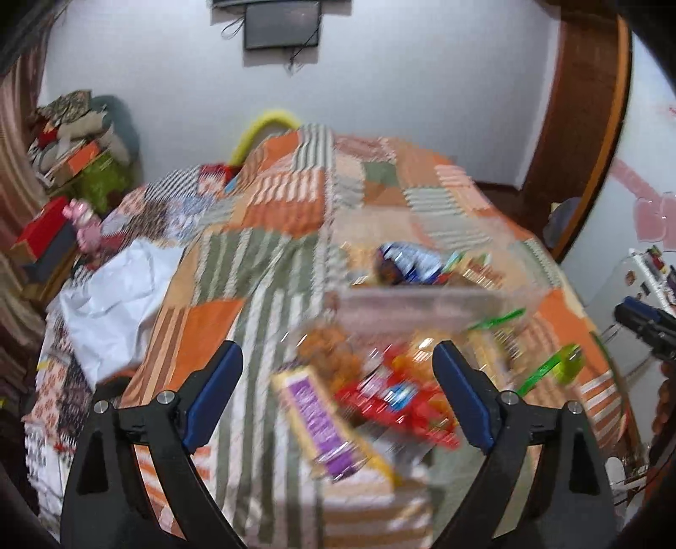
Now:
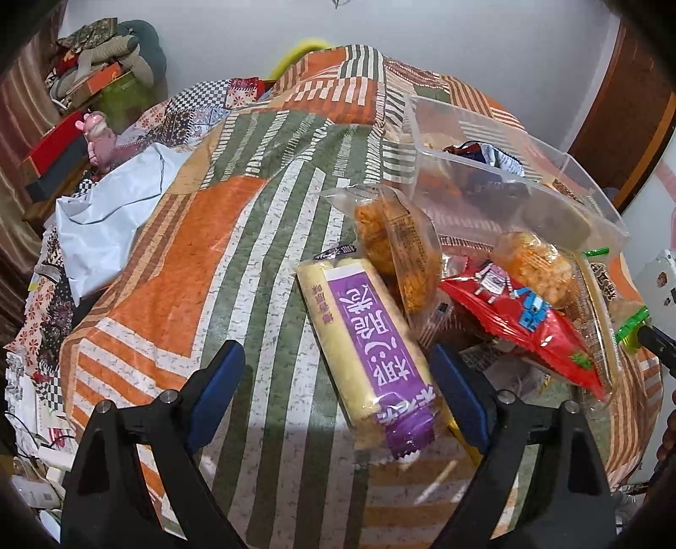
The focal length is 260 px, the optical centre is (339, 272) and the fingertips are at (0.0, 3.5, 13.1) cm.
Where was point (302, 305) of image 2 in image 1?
[274, 399]
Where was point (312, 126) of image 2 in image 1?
[269, 247]
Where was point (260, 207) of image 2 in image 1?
[239, 330]
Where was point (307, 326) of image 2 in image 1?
[280, 410]
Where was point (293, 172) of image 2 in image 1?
[258, 297]
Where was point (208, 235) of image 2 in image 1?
[205, 348]
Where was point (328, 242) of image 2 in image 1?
[288, 351]
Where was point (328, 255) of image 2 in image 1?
[287, 365]
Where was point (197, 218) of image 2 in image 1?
[193, 333]
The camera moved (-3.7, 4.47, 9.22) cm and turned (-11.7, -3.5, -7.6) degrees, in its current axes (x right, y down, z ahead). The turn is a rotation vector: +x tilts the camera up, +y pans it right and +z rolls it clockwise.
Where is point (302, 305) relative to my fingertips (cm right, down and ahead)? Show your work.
Match in image 1: (274, 399)
Lens distortion: too large to triangulate
Depth ≈ 15.1 cm
Right of the camera = (x - centre x) × depth / focal length = (302 - 339) × 15.1 / 260 = -2.1 cm
Down from the camera = (y - centre y) × depth / focal length = (305 - 272) × 15.1 / 260 = 1.9 cm
From the fingertips = (right, down, depth) - fingertips = (-2.1, 1.9, 15.1) - (0.0, 3.5, 13.1) = (-2.1, -1.6, 2.0) cm
Would the fingertips close on that exact spot? no
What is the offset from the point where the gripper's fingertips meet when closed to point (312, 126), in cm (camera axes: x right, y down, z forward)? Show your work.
Match in image 1: (269, 247)
Lens distortion: too large to triangulate
Depth ≈ 26.2 cm
Right of the camera ≈ -3.1 cm
Down from the camera ≈ -16.6 cm
From the fingertips = (right, down, depth) - fingertips = (-3.1, -16.6, 26.2) - (0.0, 3.5, 13.1) = (-3.1, -20.1, 13.1) cm
Would the fingertips close on that exact spot? no
